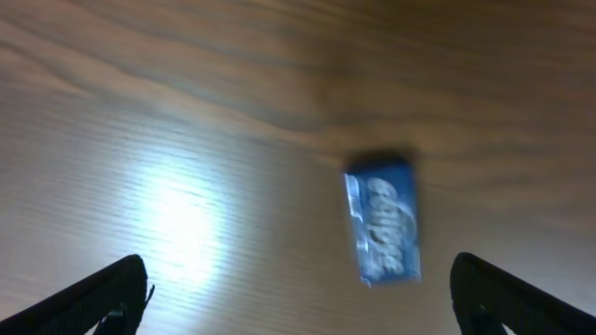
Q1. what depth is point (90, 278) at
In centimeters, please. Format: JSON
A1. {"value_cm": 7.7}

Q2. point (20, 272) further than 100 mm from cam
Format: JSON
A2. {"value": true}

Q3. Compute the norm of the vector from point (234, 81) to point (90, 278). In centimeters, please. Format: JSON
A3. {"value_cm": 13.7}

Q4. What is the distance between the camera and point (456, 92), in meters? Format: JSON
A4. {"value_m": 0.190}

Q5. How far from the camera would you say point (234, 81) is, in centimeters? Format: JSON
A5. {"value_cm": 18.7}

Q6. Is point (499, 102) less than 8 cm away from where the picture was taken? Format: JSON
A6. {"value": false}

